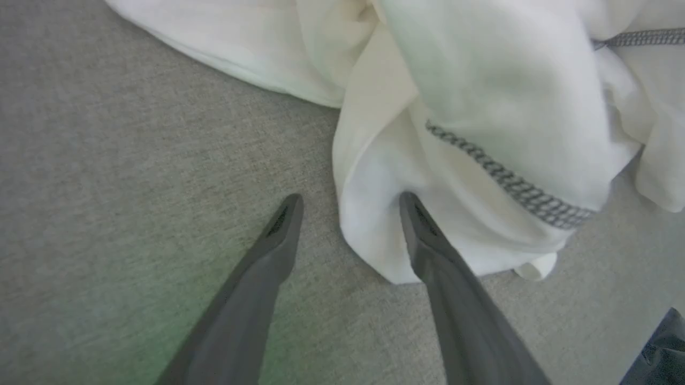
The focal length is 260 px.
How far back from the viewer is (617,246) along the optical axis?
151mm

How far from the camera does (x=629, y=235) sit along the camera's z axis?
6.13 inches

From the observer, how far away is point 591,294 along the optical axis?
0.139 metres

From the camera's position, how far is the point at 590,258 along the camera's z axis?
14.4cm

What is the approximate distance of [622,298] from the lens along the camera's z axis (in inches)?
5.69

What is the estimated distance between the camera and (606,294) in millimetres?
142

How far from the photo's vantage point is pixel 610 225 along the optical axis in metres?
0.153

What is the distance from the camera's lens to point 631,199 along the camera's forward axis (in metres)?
0.162

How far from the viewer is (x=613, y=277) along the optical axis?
0.478 ft
